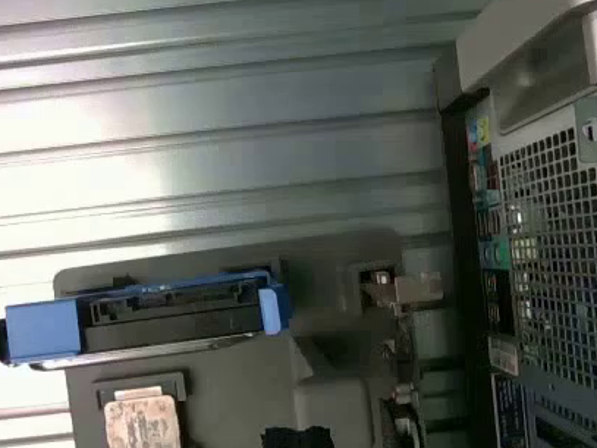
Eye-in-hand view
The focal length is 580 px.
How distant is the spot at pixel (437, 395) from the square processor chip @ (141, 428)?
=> I get 18.3cm.
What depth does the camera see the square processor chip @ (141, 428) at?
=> About 33.3cm from the camera.
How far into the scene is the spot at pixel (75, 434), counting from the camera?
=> Maybe 34.5cm.
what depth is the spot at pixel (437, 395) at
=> Close to 35.8cm.
